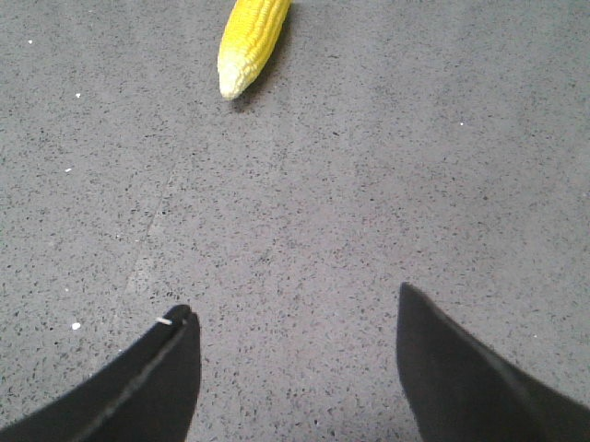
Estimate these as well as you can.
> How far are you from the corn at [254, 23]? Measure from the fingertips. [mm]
349 mm
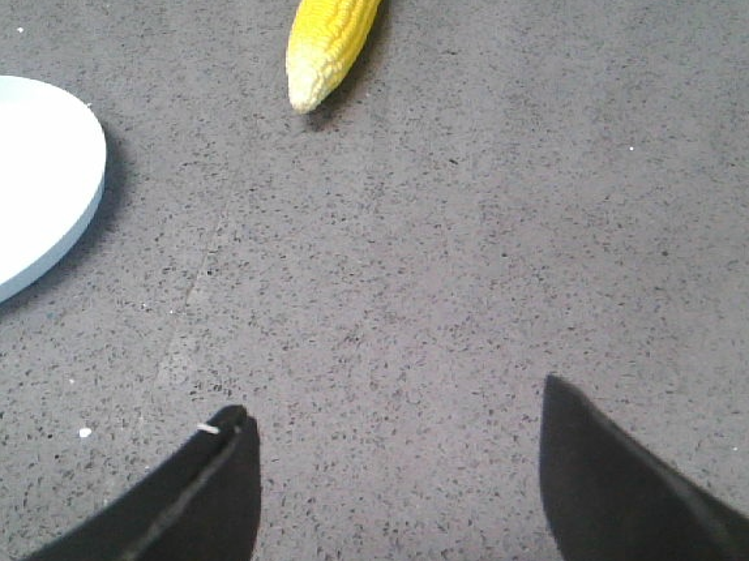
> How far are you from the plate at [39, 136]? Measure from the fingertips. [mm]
355 mm
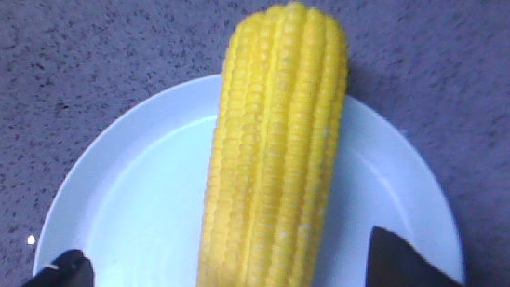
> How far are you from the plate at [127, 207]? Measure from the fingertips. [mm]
125 mm
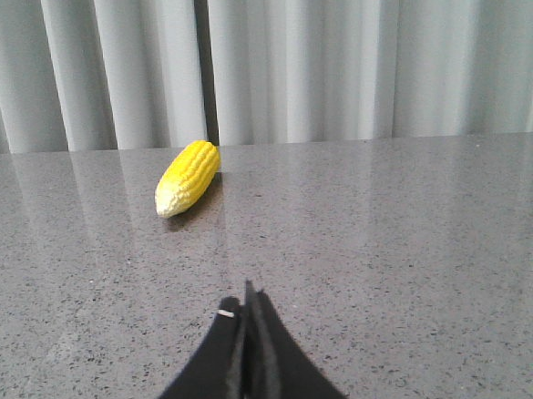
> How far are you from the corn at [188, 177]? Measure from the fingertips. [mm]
348 mm
